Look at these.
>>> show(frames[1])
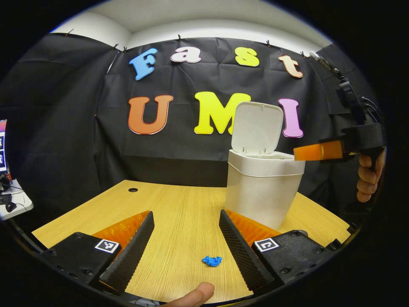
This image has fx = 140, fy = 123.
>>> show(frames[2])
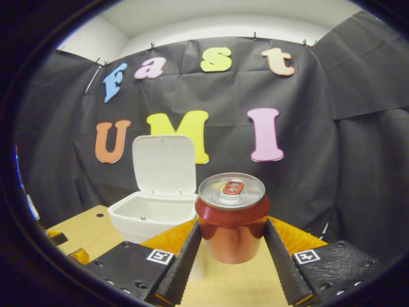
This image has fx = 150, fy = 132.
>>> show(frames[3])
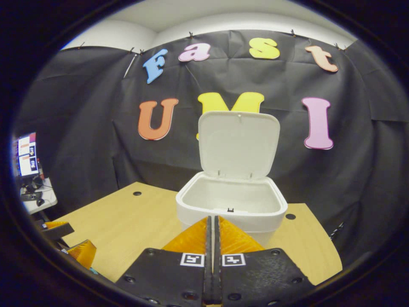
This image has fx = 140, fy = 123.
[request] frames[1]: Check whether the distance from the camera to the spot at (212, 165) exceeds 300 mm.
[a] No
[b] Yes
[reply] b
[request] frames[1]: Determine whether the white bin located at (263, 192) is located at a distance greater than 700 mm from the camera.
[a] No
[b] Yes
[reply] a
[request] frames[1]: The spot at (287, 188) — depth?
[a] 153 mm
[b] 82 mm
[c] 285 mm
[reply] c
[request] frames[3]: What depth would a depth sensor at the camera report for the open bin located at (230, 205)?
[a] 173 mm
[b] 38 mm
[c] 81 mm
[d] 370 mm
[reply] d
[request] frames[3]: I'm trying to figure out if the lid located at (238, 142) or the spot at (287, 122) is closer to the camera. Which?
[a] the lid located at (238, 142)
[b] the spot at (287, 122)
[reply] a
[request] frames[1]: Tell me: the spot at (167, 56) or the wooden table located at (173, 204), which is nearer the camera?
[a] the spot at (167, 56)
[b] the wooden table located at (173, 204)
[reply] b
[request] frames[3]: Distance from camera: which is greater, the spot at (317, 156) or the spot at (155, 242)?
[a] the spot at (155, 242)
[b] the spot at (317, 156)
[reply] b
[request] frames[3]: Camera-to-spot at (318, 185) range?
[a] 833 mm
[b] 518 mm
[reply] b
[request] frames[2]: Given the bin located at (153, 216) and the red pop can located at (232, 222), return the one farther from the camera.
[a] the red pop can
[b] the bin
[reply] b
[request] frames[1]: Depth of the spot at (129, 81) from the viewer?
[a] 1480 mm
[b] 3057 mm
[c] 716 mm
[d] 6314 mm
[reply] c
